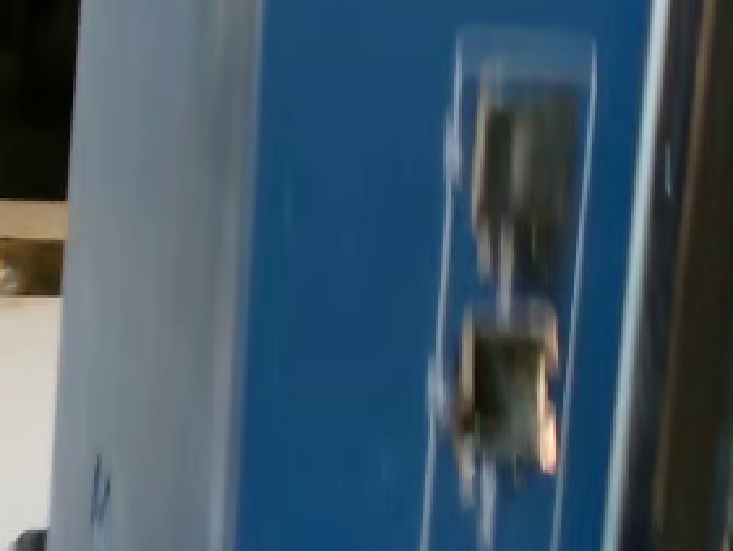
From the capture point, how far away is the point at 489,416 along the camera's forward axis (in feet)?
0.573

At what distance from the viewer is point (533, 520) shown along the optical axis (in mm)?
177

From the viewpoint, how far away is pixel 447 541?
0.176 m

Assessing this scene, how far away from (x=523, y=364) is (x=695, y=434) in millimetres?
20

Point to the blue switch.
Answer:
(243,293)

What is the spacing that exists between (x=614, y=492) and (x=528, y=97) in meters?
0.045

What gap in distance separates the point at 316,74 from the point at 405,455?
4.3 centimetres

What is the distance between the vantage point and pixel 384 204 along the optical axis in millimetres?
168

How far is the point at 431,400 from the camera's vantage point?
17.3cm

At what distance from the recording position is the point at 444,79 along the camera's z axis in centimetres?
16.8

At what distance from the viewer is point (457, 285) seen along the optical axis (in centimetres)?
17.2

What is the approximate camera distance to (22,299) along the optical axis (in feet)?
5.699

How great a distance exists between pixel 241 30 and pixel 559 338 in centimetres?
4.8

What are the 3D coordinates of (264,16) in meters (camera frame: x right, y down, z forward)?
(-0.010, -0.027, 0.163)

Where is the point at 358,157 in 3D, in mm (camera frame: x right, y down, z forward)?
(-1, -12, 167)
